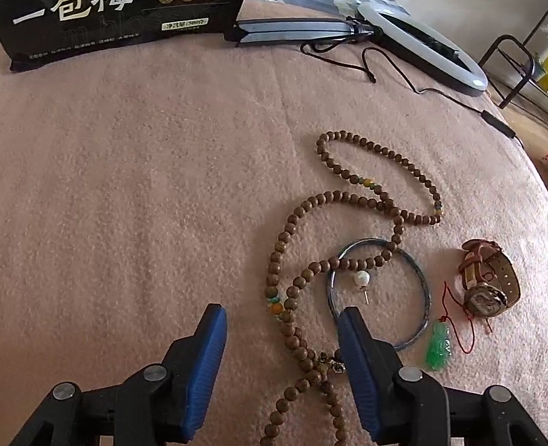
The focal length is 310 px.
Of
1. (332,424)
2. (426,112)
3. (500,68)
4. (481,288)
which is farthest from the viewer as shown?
(500,68)

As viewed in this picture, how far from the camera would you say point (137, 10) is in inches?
8.40

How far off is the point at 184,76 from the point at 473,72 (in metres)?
0.49

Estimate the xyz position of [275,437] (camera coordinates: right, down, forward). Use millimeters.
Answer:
(0, 97, 119)

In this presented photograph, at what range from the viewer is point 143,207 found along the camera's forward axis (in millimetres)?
162

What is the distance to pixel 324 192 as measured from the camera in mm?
200

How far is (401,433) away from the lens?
0.193ft

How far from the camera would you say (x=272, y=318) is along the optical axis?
149 mm

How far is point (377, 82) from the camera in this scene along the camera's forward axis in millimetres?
305

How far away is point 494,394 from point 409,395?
1.02 inches

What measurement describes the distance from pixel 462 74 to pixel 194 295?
448mm

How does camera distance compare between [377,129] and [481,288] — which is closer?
[481,288]

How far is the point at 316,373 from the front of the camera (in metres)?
0.13

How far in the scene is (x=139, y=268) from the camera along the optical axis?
0.473ft

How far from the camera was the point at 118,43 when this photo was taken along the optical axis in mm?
230

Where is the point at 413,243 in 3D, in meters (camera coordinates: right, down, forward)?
(0.095, 0.013, 0.199)

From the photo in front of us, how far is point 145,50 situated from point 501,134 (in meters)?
0.46

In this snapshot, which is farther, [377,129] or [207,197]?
[377,129]

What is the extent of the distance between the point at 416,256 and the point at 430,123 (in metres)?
0.18

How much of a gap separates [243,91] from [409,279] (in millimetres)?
184

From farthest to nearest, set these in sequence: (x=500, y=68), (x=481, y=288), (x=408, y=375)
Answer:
1. (x=500, y=68)
2. (x=481, y=288)
3. (x=408, y=375)

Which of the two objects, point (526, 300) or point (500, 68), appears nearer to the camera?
point (526, 300)

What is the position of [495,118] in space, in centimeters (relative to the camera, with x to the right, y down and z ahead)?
(32.0, -15.5, 35.5)
